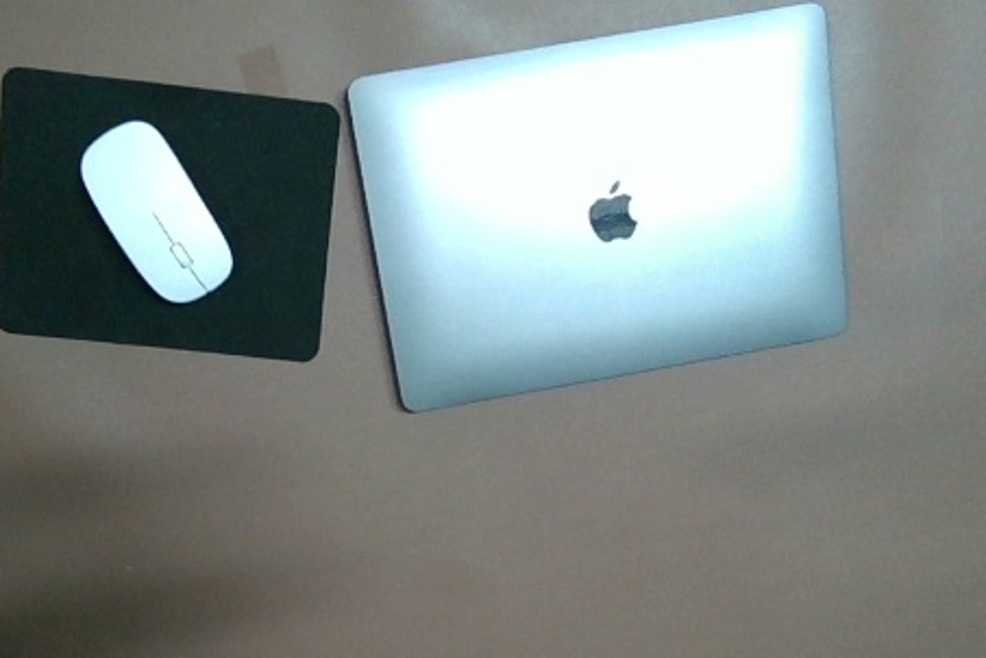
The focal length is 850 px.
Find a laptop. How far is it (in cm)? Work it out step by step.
Location: (612, 205)
Opposite edges: (374, 246), (834, 171)
Size in the image = sqrt((834 - 374)**2 + (246 - 171)**2) = 466 px
Actual size ~ 30.1 cm
Depth = focal length * actual size / size in the image = 850 * 30.1 / 466 = 54.9 cm
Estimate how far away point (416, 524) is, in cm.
57.3
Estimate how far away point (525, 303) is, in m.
0.545
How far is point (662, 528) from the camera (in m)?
0.583
